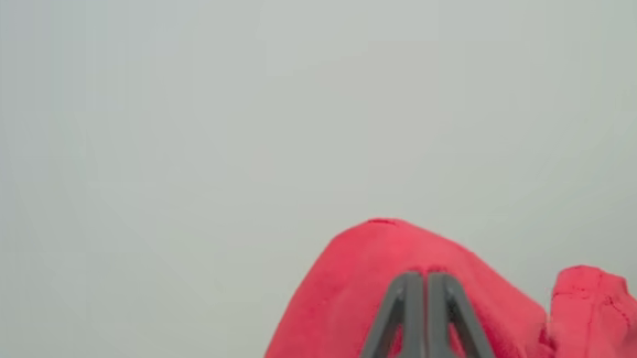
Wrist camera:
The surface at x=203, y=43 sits 56.8 cm from the camera.
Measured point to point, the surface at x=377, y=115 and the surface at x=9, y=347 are 55.0 cm apart.
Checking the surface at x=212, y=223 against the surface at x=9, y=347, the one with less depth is the surface at x=212, y=223.
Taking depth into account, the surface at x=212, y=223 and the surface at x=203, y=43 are 19.1 cm apart.
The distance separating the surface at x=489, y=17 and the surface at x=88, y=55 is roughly 38.5 cm.
